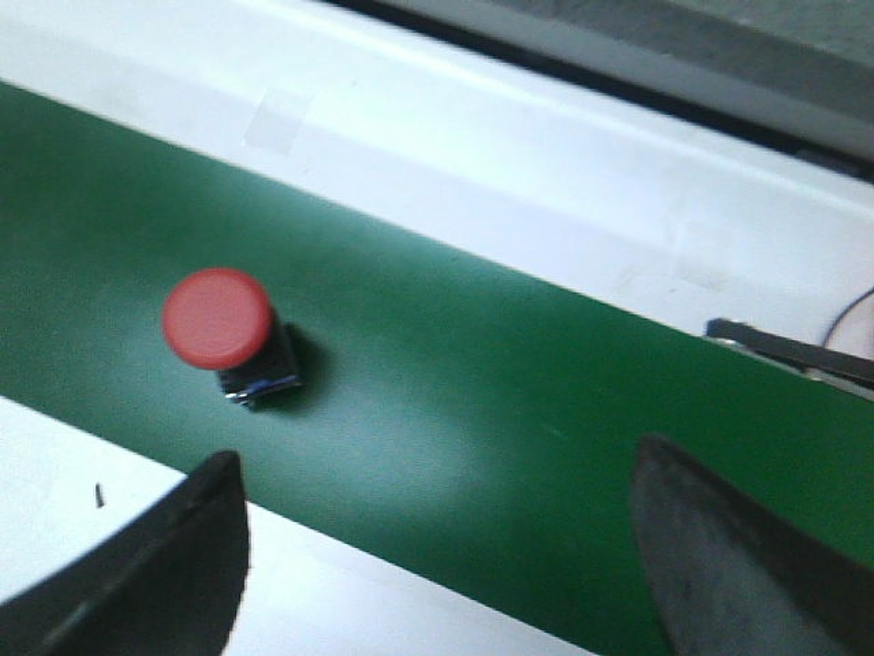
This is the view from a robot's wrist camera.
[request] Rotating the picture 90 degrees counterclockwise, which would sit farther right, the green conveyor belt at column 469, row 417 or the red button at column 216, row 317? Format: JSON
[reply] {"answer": "the green conveyor belt"}
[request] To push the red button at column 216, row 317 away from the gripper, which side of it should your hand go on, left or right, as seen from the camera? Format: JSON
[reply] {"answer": "right"}
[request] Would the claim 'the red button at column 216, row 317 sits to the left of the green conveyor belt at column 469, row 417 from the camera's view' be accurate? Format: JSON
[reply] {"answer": "yes"}
